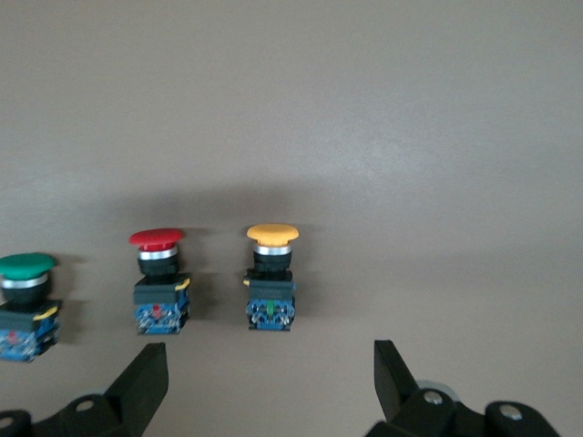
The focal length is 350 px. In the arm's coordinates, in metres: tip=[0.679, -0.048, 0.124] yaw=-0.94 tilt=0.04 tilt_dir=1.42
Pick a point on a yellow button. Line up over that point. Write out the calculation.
Yellow button: pixel (271, 272)
Spot straight below the gripper: (281, 287)
Gap right in the image ≈ -0.008 m
Gap up in the image ≈ 0.011 m
Image right, in the arm's axes = (cos(yaw), sin(yaw)) = (cos(-0.94), sin(-0.94)) = (0.590, -0.808)
Image up, in the arm's axes = (-sin(yaw), cos(yaw)) = (0.808, 0.590)
Move = gap right × image right + gap up × image up = -0.008 × (0.590, -0.808) + 0.011 × (0.808, 0.590) = (0.004, 0.013) m
New position = tip + move = (0.679, -0.048) + (0.004, 0.013) = (0.683, -0.035) m
Distance to move = √(0.004² + 0.013²) = 0.014 m
Already lined up (within 0.02 m)? 0.014 < 0.02, so yes
